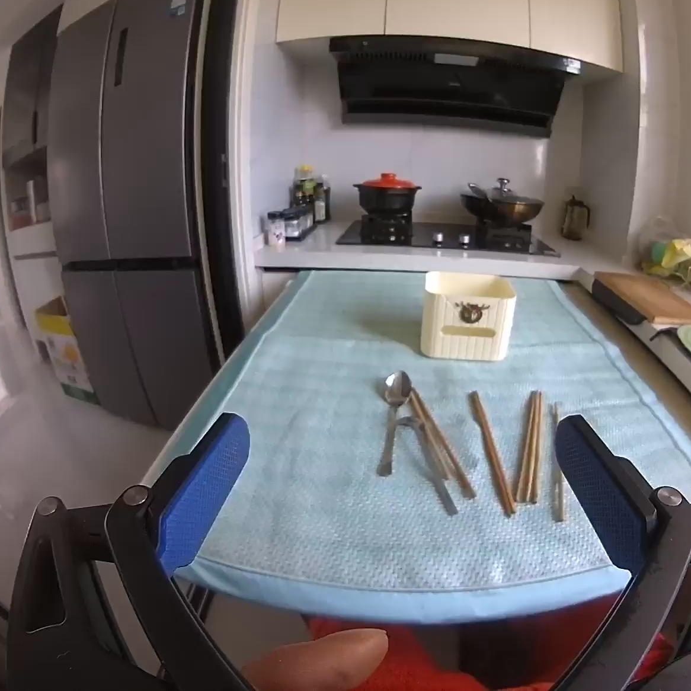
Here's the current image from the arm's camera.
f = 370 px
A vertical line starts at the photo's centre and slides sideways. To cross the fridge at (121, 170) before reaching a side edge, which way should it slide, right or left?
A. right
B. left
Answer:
B.
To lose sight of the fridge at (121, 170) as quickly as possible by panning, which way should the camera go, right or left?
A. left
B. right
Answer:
B.
